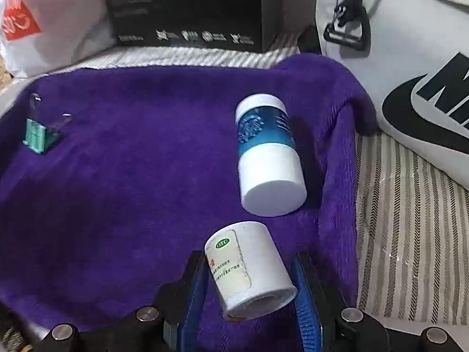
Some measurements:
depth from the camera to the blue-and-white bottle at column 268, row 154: 15.3 centimetres
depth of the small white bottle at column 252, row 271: 9.9 centimetres
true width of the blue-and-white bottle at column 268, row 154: 3.4 centimetres
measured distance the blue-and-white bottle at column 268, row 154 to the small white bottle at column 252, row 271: 7.2 centimetres
